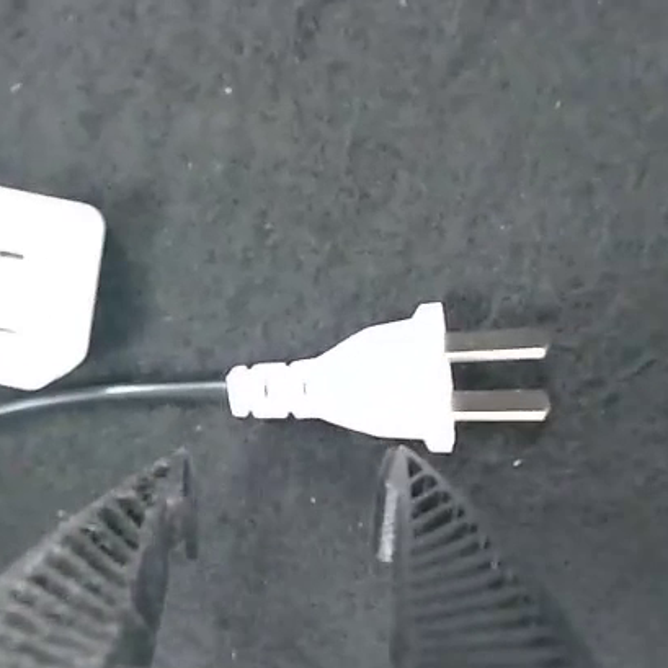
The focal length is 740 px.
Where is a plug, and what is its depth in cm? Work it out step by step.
Position in the image: (382, 384)
Edge pixels: (380, 437), (401, 321)
Size in the image = √((401 - 380)² + (437 - 321)²) = 118 px
True size ≈ 2.0 cm
Distance = focal length · true size / size in the image = 740 · 2.0 / 118 = 12.5 cm
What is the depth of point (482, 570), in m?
0.10
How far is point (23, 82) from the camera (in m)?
0.13
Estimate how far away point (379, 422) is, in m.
0.13
